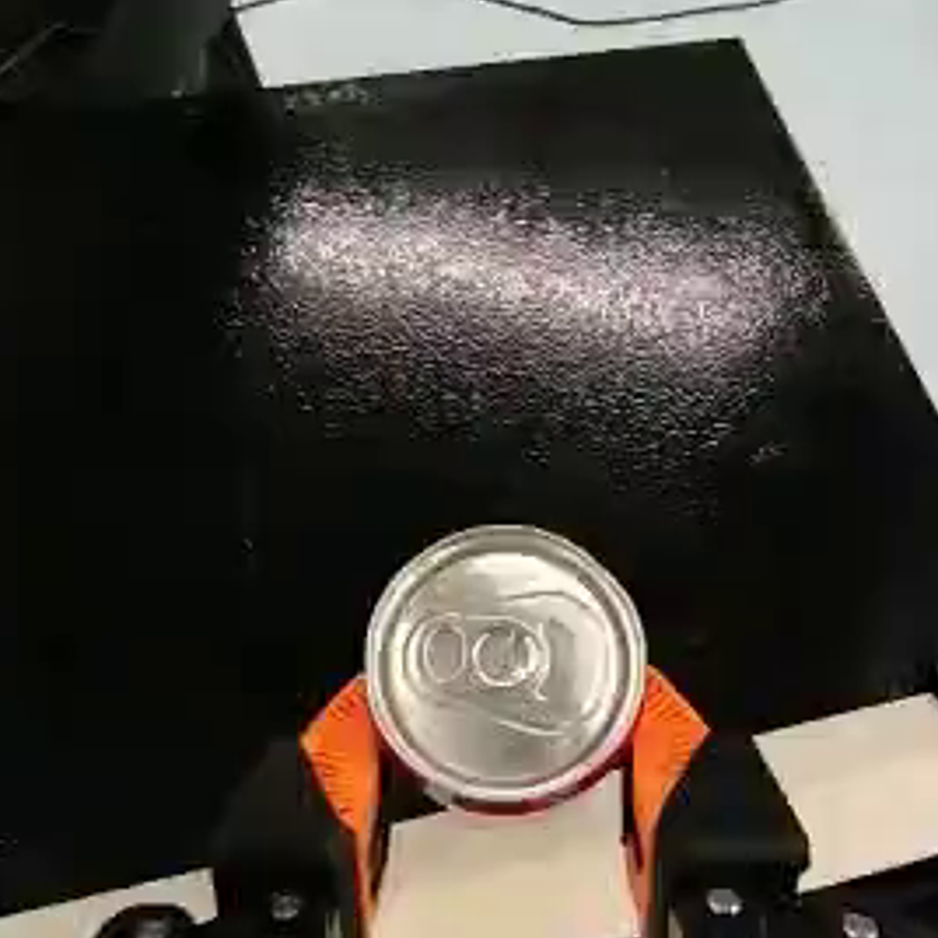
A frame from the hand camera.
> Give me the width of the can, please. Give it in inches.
approx. 2.3 inches
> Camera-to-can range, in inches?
approx. 6.7 inches
